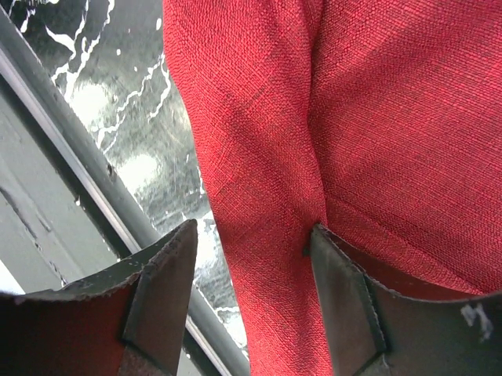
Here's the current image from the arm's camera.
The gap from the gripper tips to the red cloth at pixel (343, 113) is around 2.7 inches.
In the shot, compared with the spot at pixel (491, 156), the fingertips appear lower.
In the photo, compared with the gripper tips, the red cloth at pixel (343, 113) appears higher.
